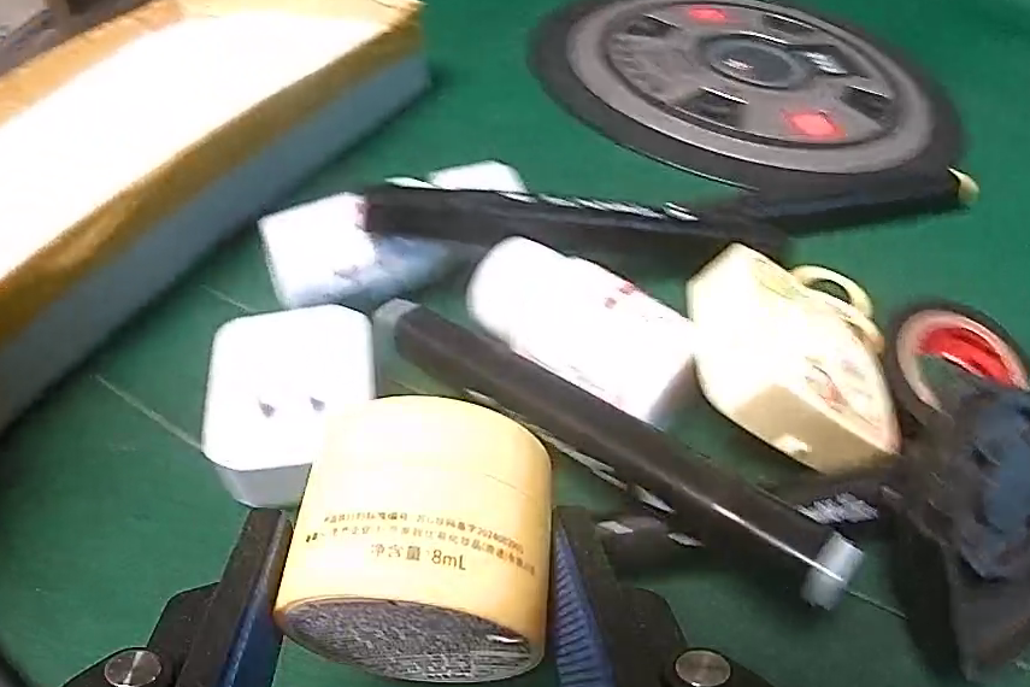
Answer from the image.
### Cutting the print down the middle and keeping only the left piece, would you still have most of the cream keychain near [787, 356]?
no

### Suppose the lens faces north horizontally: is the cream keychain more to the east or west of the image centre?
east

